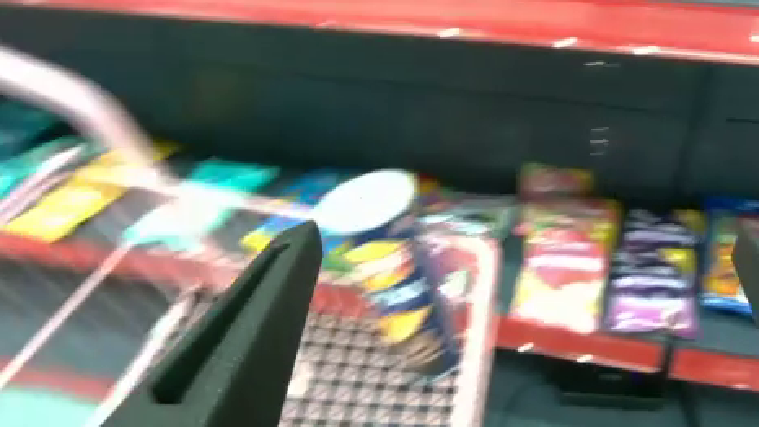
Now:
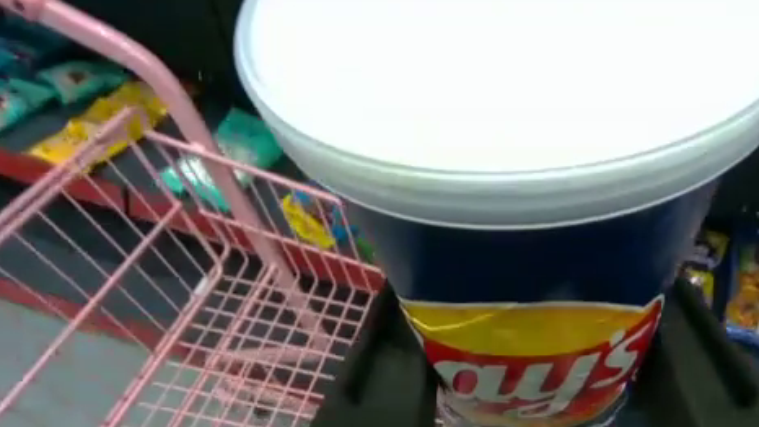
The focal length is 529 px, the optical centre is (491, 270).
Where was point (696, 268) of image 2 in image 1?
[671, 245]
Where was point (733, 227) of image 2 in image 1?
[706, 202]
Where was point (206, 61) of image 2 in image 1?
[179, 118]
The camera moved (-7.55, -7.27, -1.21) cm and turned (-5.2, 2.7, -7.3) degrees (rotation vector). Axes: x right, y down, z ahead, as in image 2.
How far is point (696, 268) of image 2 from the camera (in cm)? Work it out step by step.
In image 1: (671, 245)
Lens distortion: small
With the camera's turn undone = (671, 245) rotated by (5.2, -2.7, 7.3) degrees = (649, 219)
Parallax in y = 219 − 268 = -49 px
Pixels from centre = 219 − 270 = -51 px
Depth = (focal length × move down − pixels from centre × move ahead) ÷ parallax = (529 × (-7.27) − (-51) × (-1.21)) ÷ (-49) = (-3845.83 − 61.71) ÷ (-49) = -3907.54 ÷ (-49) = 79.7 cm
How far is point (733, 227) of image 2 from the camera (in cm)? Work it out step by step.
In image 1: (706, 202)
Lens distortion: small
With the camera's turn undone = (706, 202) rotated by (5.2, -2.7, 7.3) degrees = (690, 181)
Parallax in y = 181 − 227 = -46 px
Pixels from centre = 181 − 270 = -89 px
Depth = (focal length × move down − pixels from centre × move ahead) ÷ parallax = (529 × (-7.27) − (-89) × (-1.21)) ÷ (-46) = (-3845.83 − 107.69) ÷ (-46) = -3953.52 ÷ (-46) = 85.9 cm
